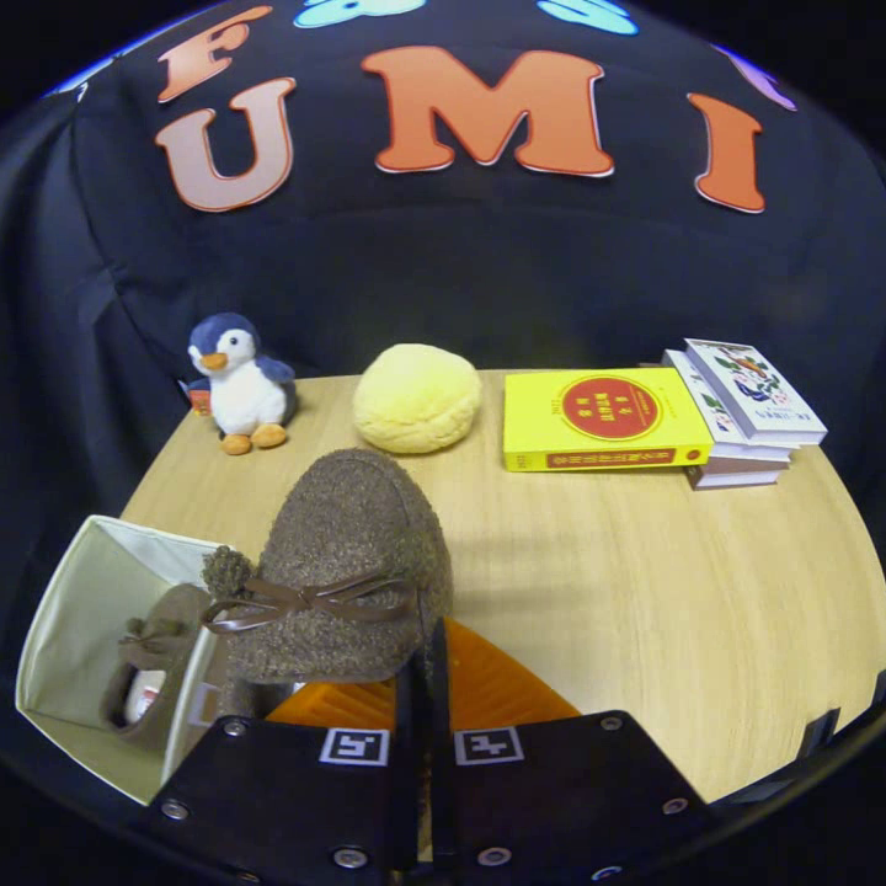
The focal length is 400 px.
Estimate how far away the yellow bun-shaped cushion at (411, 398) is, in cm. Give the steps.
Physical size: about 15.1 cm
Edges: (360, 382), (473, 419)
Size in pixels = sqrt((473 - 360)^2 + (419 - 382)^2) = 119 px
Distance from the camera = focal length * physical size / size in pixels = 400 * 15.1 / 119 = 50.8 cm
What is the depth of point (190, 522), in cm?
47.8
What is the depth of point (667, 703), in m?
0.25
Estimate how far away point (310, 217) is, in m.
0.54
